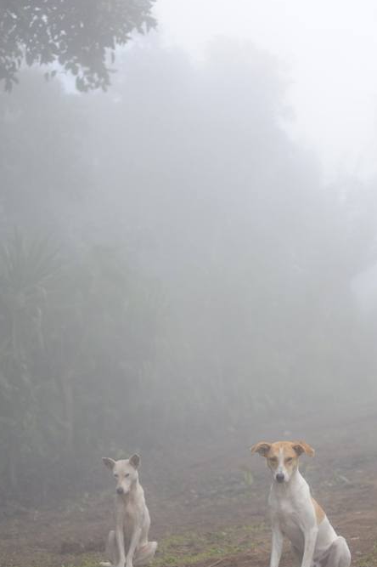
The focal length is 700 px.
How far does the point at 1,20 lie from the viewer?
1462 centimetres

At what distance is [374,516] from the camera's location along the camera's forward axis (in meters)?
9.50

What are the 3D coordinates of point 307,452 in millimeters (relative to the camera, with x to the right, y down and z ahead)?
(1167, 1651, 6815)

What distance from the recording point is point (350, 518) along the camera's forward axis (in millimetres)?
9709

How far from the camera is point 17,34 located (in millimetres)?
15436

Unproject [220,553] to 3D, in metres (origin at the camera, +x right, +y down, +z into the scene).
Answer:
(0.39, 3.31, 8.59)

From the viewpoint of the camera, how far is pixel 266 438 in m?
23.2

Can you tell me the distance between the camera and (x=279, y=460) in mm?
6404

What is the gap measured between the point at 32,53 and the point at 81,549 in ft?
36.0

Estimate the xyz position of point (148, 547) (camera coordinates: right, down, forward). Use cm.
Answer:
(-50, 329, 876)

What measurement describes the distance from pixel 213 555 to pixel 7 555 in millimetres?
3925

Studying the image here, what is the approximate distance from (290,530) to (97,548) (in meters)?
5.01

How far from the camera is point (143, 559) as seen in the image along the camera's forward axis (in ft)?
28.4

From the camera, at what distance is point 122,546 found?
27.9ft

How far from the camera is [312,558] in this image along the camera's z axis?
255 inches

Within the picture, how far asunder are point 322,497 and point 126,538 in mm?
4813
